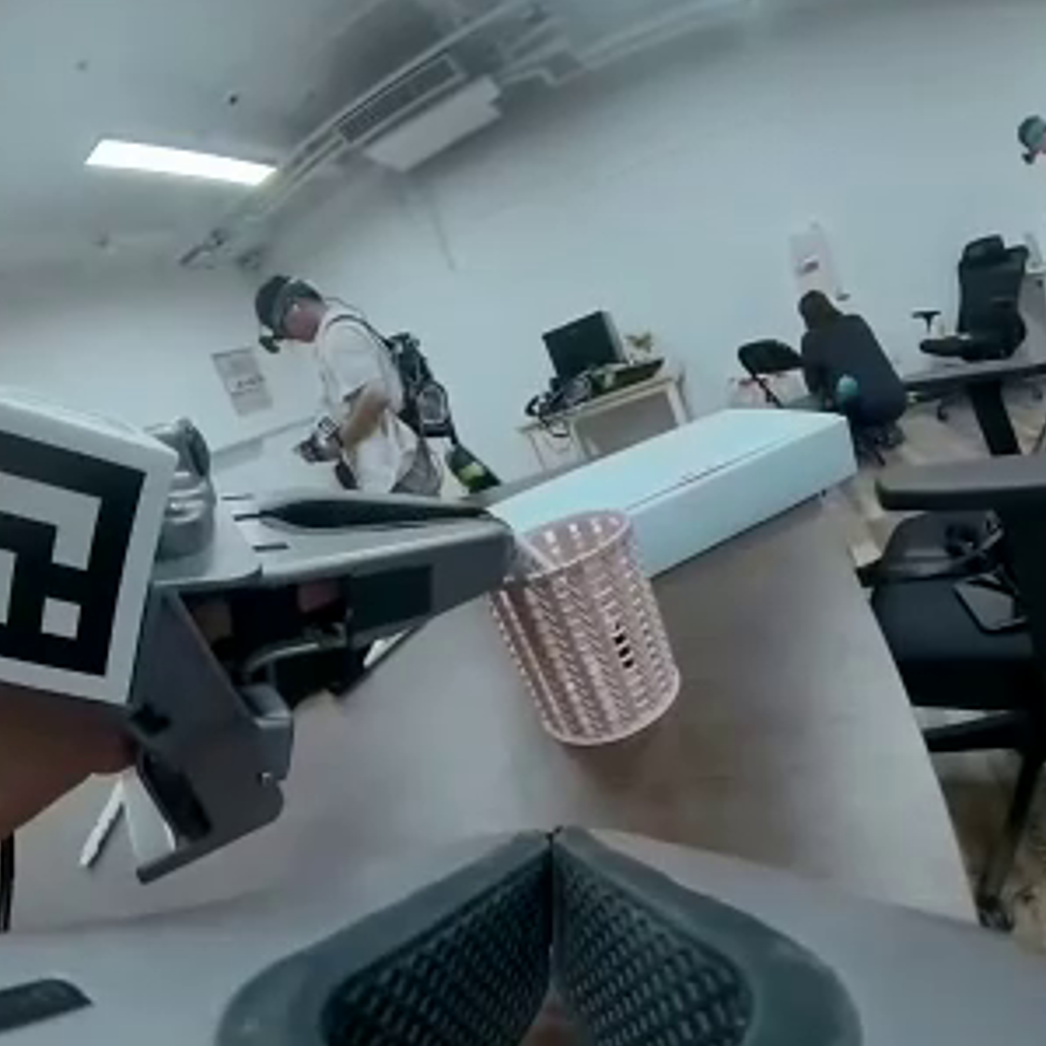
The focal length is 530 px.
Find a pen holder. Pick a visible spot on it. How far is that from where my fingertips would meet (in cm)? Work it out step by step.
Where the fingertips would meet: at (527, 818), depth ≈ 10.7 cm
Pen holder: at (578, 610), depth ≈ 23.7 cm
Forward = object depth − fingertip depth = 23.7 − 10.7 = 13.0 cm
Right of the fingertips ≈ 1.6 cm
Down from the fingertips ≈ -3.4 cm
Straight-line distance = √(forward² + right² + down²) = √(13.0² + 1.6² + (-3.4)²) = 13.5 cm
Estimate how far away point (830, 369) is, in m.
2.534
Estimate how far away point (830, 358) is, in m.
2.546
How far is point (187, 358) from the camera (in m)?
3.519
